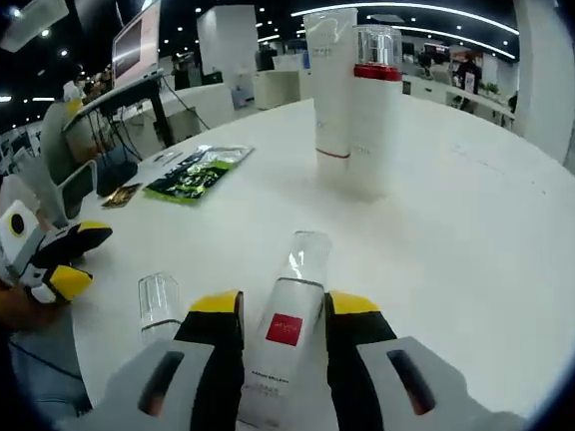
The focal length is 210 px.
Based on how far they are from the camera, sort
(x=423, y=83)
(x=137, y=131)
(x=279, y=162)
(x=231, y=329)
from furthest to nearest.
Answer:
(x=423, y=83)
(x=137, y=131)
(x=279, y=162)
(x=231, y=329)

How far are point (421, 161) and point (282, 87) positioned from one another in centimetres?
360.6

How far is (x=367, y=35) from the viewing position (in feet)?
0.38

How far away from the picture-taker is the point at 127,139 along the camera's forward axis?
3.981 ft

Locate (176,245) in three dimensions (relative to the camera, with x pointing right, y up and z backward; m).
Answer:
(-0.106, -0.030, -0.181)

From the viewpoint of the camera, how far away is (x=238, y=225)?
0.641 feet

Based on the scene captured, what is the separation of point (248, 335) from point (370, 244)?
0.378ft

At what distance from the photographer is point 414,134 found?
1.160 ft

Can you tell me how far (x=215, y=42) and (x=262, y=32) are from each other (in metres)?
1.52

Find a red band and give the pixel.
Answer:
[376,72]

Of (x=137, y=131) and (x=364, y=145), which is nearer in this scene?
(x=364, y=145)

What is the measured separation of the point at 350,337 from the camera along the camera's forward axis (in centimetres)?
6.7

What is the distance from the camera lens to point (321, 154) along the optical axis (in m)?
0.23

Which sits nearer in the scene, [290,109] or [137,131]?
[290,109]

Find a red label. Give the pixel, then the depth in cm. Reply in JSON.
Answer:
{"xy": [283, 336], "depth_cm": 8.8}

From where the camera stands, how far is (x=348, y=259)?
0.15 metres

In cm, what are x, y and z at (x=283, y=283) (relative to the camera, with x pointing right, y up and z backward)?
(-0.2, -3.7, -11.1)

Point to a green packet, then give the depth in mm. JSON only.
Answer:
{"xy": [195, 172], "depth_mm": 284}

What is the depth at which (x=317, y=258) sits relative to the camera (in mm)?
127

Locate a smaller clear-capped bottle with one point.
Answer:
[159, 301]

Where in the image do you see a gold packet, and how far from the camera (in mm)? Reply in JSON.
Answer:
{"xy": [121, 196], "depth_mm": 266}

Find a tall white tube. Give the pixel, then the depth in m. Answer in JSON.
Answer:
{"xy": [330, 76], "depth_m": 0.163}

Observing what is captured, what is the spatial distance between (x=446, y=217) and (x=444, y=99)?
2163 millimetres
